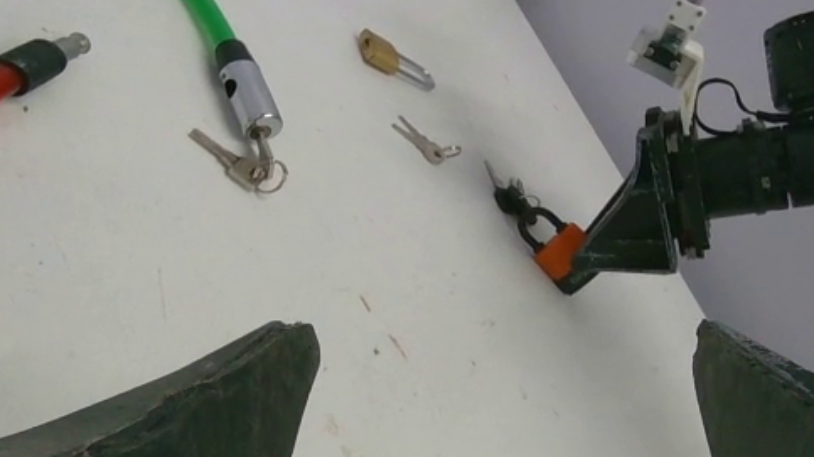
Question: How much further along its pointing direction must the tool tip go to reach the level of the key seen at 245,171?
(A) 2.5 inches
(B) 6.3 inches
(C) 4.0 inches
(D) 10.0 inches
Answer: (B)

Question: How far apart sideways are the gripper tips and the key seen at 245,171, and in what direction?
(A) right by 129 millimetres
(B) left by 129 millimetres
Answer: (B)

